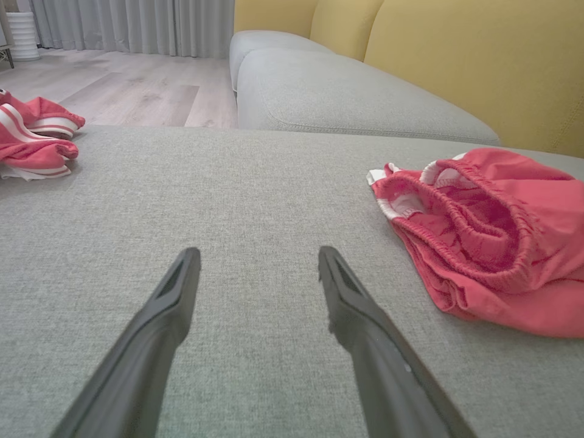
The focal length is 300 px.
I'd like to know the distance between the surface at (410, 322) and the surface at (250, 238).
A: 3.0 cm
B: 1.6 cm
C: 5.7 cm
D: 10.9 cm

D

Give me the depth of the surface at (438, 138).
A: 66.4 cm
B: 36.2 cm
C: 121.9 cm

A

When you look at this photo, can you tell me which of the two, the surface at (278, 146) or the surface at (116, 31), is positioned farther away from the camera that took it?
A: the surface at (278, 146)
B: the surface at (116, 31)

B

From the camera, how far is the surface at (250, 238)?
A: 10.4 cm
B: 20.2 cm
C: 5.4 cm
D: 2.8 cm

B

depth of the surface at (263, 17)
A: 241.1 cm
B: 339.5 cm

A

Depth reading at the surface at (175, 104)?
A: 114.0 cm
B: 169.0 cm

B

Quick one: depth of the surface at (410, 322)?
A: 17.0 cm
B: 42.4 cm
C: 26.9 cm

A

